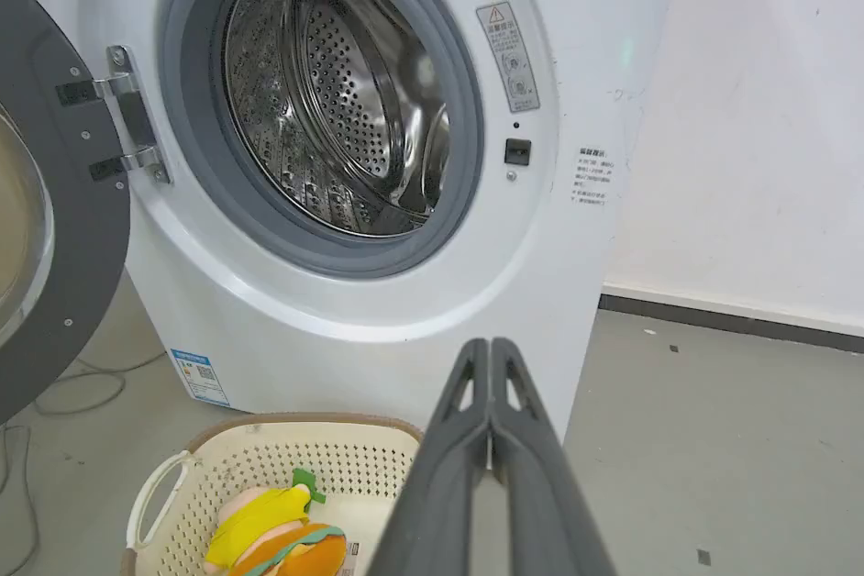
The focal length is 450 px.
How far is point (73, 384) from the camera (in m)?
0.795
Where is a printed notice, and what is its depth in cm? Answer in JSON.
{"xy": [595, 166], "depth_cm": 37.2}
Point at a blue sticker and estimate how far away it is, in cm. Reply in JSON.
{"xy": [195, 368], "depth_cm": 68.0}
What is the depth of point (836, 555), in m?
0.603
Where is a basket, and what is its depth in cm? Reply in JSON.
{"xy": [355, 450], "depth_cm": 58.8}
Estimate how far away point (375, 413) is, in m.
0.632
